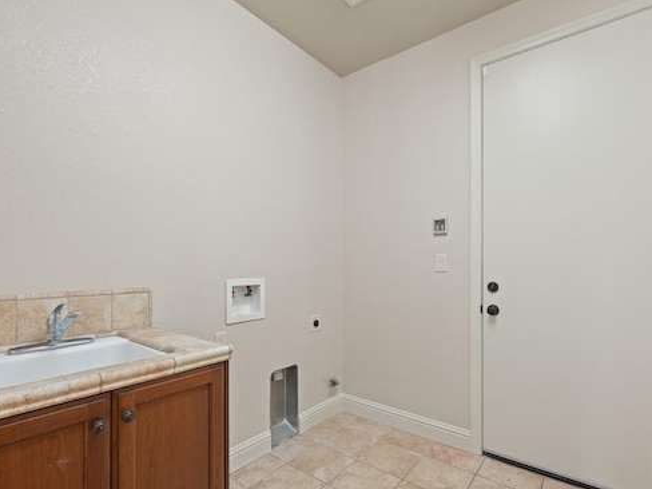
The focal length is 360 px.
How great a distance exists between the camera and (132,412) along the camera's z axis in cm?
97

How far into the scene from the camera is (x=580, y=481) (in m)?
1.83

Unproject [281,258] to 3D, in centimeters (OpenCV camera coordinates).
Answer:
(-30, 10, 232)

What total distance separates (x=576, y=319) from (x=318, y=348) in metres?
1.58

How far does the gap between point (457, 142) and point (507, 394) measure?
1547 millimetres

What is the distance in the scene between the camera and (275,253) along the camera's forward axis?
228 centimetres

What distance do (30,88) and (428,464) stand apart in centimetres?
260

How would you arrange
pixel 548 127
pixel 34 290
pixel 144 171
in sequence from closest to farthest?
pixel 34 290
pixel 144 171
pixel 548 127

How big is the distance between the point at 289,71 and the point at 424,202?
49.7 inches

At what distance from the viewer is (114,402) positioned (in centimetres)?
94

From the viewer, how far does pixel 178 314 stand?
5.73ft

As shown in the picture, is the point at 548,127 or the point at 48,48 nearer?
the point at 48,48

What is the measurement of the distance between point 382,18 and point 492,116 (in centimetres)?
88

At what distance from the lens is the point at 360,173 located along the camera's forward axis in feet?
9.10

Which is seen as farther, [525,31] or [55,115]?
[525,31]

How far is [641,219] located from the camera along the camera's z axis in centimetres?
174

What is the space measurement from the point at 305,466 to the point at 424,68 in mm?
2610

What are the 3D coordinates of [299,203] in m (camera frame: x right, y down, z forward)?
(-0.19, -0.28, 2.48)

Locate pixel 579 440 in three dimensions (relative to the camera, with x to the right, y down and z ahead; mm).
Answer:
(1304, 1014, 1845)

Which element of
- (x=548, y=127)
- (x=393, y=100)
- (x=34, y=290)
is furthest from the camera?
(x=393, y=100)

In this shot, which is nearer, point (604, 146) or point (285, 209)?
point (604, 146)

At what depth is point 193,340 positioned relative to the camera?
134 cm

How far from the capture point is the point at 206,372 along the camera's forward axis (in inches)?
46.2
